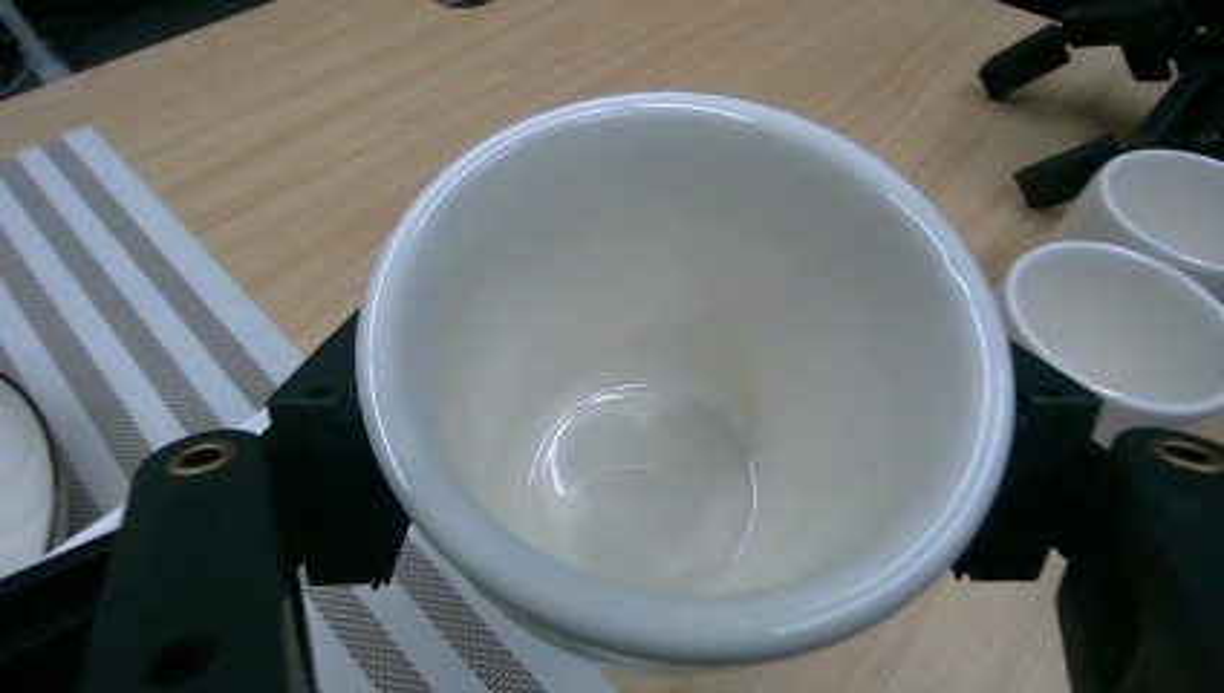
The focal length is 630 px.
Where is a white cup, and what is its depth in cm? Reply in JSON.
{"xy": [679, 376], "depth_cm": 12.7}
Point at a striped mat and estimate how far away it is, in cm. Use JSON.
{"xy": [131, 272], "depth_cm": 28.1}
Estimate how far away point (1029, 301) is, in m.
0.201
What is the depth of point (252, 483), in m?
0.066
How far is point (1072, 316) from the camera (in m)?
0.205
